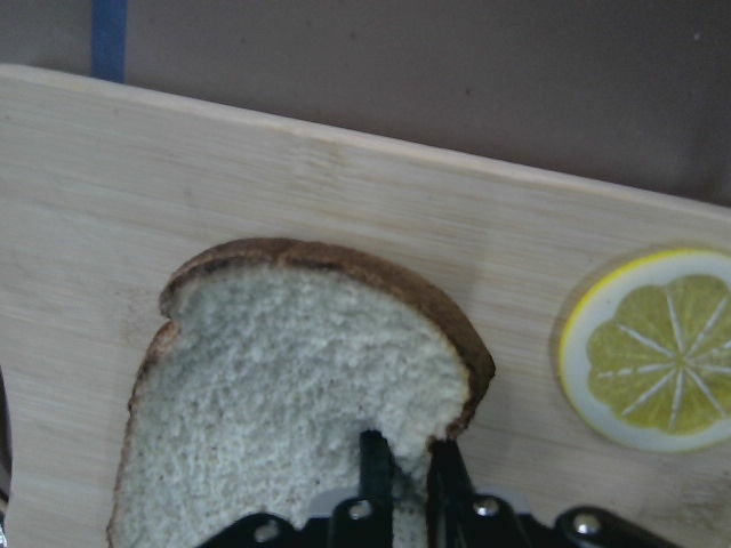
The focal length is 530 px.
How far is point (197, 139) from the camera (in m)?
0.137
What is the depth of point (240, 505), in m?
0.148
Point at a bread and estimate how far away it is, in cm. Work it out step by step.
Pixel: (274, 377)
Edge pixels: (136, 381), (458, 436)
Size in the image = sqrt((458 - 136)^2 + (436 - 381)^2) = 327 px
True size ≈ 9.0 cm
Distance = focal length * true size / size in the image = 530 * 9.0 / 327 = 14.6 cm
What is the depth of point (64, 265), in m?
0.152
